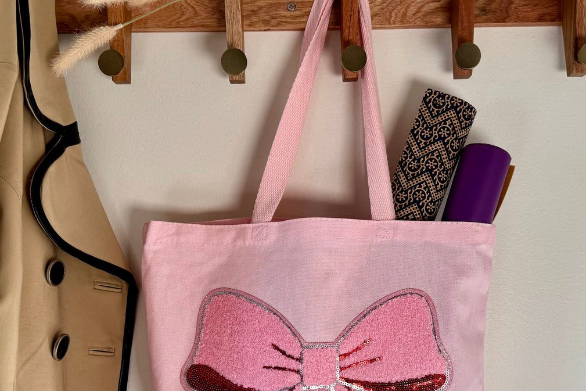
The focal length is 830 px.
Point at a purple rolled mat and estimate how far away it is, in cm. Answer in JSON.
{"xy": [477, 183], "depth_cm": 88.8}
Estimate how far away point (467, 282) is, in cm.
88.9
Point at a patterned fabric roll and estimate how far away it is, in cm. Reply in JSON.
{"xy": [430, 155], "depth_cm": 89.5}
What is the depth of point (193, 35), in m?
0.951
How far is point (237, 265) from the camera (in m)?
0.897
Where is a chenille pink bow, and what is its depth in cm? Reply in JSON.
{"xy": [300, 369], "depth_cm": 87.7}
